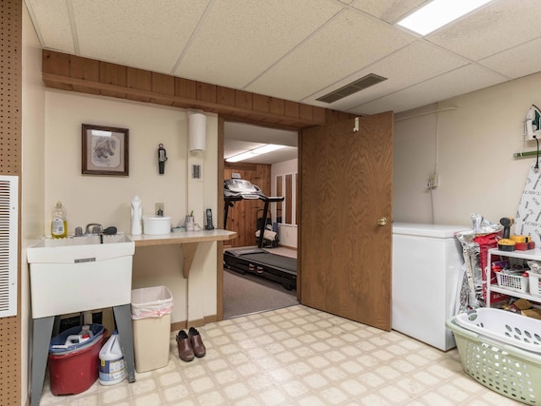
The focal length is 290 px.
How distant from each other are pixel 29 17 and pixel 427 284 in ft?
10.9

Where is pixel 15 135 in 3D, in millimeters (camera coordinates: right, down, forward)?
(-1311, -347, 1412)

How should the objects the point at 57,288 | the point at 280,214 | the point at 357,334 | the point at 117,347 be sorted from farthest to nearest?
the point at 280,214
the point at 357,334
the point at 117,347
the point at 57,288

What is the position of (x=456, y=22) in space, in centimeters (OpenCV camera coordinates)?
(110, -107, 175)

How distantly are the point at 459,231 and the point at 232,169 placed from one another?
579 cm

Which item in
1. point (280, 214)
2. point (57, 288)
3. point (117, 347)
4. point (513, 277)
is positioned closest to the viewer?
point (57, 288)

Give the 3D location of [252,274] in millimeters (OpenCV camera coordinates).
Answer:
(-312, 1201, 4807)

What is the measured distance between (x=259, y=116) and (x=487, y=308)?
2532mm

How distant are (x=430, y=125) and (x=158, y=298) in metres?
3.29

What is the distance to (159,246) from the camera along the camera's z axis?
2.54 meters

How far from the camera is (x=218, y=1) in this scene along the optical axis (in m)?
1.51

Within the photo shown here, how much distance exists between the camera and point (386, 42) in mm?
1940

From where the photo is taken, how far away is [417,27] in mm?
1789

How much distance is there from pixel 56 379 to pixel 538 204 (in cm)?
373

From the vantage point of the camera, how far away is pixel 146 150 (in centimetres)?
251

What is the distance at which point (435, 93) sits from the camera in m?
2.90

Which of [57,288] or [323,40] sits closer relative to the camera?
[57,288]

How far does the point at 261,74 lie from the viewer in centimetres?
241

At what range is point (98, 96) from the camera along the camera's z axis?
7.54 feet

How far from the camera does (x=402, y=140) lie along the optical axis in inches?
140

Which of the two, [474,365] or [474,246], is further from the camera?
[474,246]

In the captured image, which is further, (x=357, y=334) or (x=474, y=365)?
(x=357, y=334)

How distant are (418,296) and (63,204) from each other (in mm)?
3031
